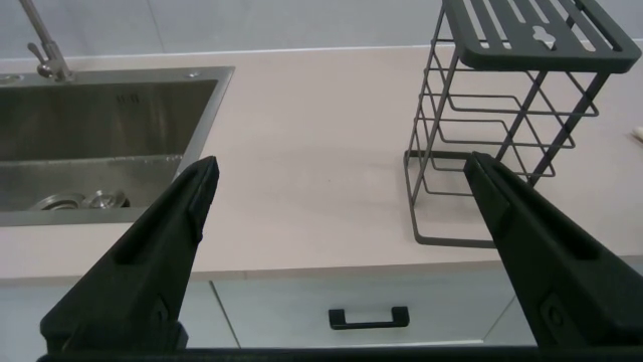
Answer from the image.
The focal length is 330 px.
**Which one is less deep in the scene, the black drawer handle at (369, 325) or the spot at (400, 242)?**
The spot at (400, 242) sits closer.

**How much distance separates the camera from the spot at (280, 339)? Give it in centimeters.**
Somewhere near 46.5 centimeters.

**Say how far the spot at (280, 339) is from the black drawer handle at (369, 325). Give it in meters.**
roughly 0.129 meters

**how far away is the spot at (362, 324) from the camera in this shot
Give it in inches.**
The camera is 17.1 inches from the spot at (362, 324).

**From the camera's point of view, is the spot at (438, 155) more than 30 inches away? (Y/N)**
N

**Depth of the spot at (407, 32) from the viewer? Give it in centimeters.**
About 72.8 centimeters from the camera.

